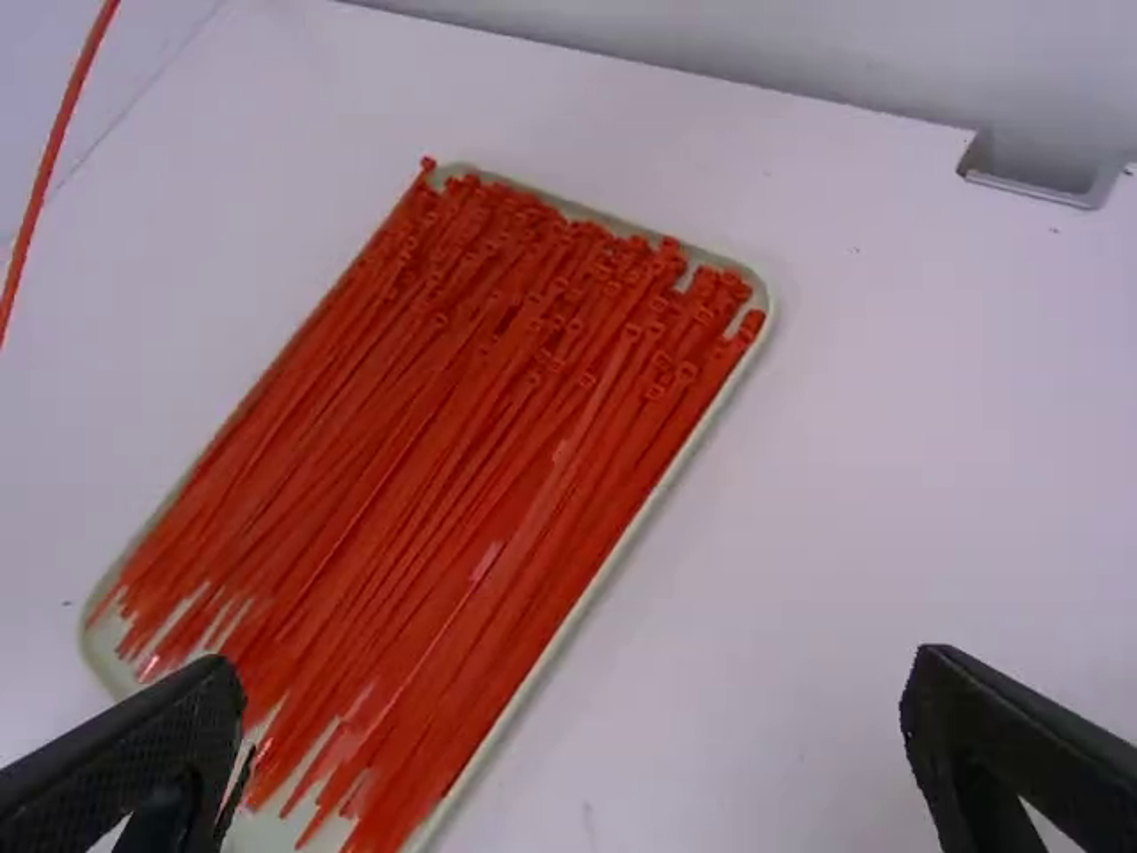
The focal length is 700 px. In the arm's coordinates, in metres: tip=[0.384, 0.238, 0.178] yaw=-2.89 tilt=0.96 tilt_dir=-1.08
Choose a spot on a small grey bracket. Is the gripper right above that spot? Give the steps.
Small grey bracket: pixel (972, 164)
Going straight down, the gripper lands at: (755, 750)
Error right in the image ≈ 0.143 m
Error up in the image ≈ 0.266 m
Image right, in the arm's axes = (cos(yaw), sin(yaw)) = (cos(-2.89), sin(-2.89)) = (-0.969, -0.249)
Image up, in the arm's axes = (-sin(yaw), cos(yaw)) = (0.249, -0.969)
Move = error right × image right + error up × image up = 0.143 × (-0.969, -0.249) + 0.266 × (0.249, -0.969) = (-0.072, -0.293) m
Target = tip + move = (0.384, 0.238) + (-0.072, -0.293) = (0.312, -0.055) m
Length of the move = √((-0.072)² + (-0.293)²) = 0.302 m
Lined up (within 0.02 m)? 0.302 ≥ 0.02, so no
